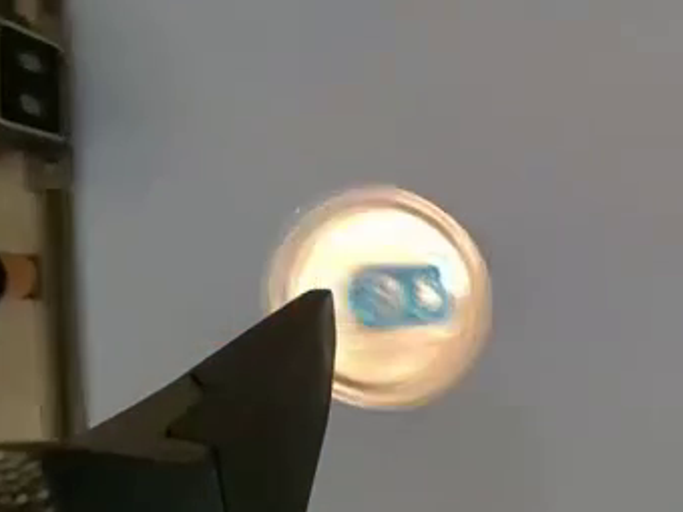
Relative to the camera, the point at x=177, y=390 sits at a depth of 3.0 inches.
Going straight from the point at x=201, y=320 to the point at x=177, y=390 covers 10.2 inches.
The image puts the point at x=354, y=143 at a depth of 12.5 inches.
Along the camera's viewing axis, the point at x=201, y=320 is 13.1 inches out.
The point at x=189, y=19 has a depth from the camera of 13.4 inches.
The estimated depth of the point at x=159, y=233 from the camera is 13.4 inches.
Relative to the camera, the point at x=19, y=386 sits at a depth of 43.0 inches.
